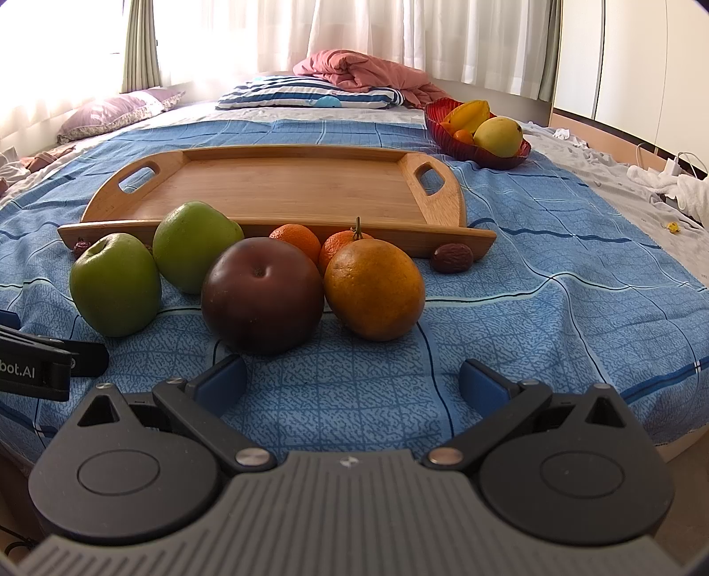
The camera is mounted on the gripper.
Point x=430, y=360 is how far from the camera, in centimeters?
Approx. 15.6cm.
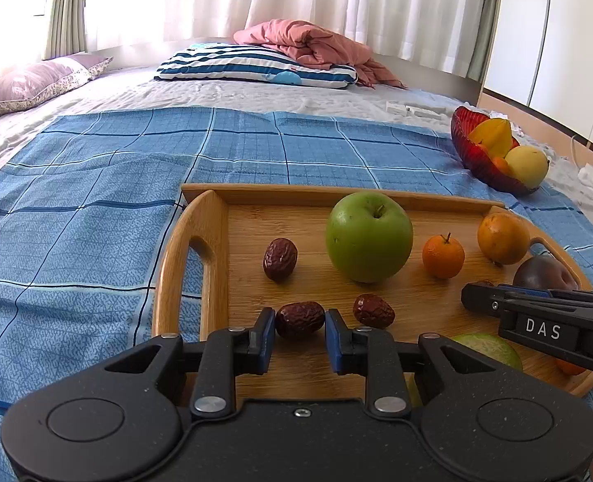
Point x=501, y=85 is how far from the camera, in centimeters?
Approx. 121.3cm.
